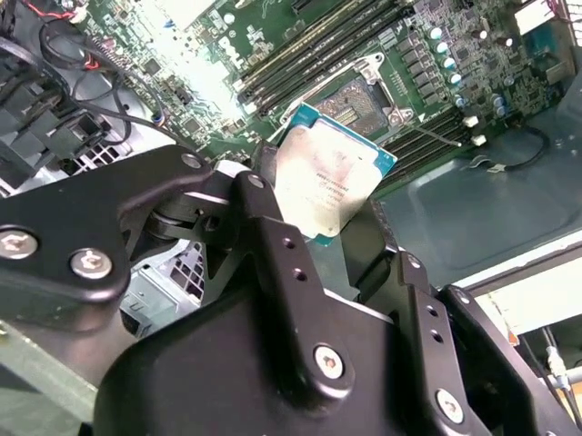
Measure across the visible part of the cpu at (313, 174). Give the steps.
True size ≈ 4.3 cm
Edge pixels: (276, 152), (363, 204)
Size in the image = √((363 − 276)² + (204 − 152)²) = 101 px
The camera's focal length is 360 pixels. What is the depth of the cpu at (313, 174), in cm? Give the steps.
Depth = focal length × true size ÷ size in the image = 360 × 4.3 ÷ 101 = 15.3 cm
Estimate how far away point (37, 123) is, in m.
0.260
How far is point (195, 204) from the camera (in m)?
0.105
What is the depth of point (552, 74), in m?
0.273
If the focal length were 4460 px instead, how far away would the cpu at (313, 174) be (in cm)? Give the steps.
Depth = focal length × true size ÷ size in the image = 4460 × 4.3 ÷ 101 = 189.9 cm
